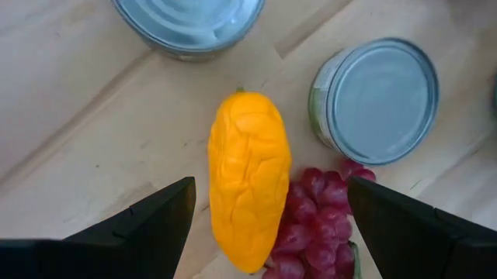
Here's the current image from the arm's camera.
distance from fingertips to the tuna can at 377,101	106 millimeters
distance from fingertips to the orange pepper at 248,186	33 millimeters
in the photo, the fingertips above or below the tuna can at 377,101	below
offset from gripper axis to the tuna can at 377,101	75 millimeters right, 24 millimeters up
